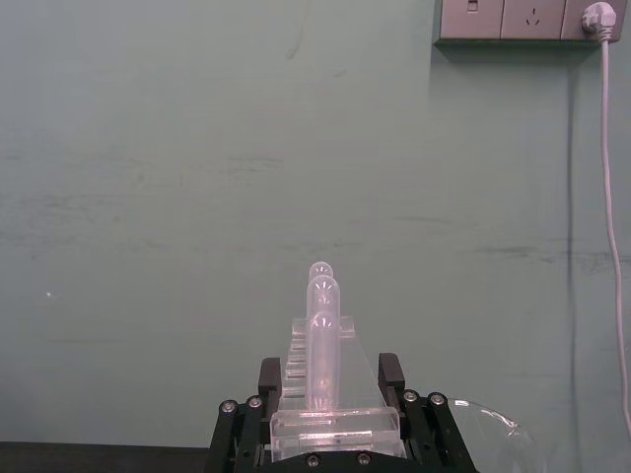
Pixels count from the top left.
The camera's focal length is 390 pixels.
Between the spot at pixel (225, 71) and the spot at pixel (481, 366), the object deeper in the scene is the spot at pixel (481, 366).
In camera coordinates, the spot at pixel (342, 214) has a depth of 62 cm.
Of the spot at pixel (179, 343) and the spot at pixel (457, 32), the one farther from the camera is the spot at pixel (179, 343).
Looking through the camera, the spot at pixel (590, 154) is about 61 cm away.
